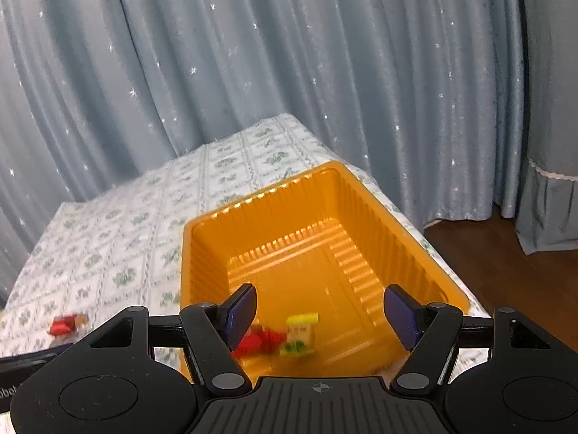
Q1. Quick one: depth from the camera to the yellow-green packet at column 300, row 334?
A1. Approximately 10.7 in.

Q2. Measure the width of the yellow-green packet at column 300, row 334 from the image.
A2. Approximately 1.0 in.

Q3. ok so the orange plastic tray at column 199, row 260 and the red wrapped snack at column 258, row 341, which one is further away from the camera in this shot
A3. The orange plastic tray.

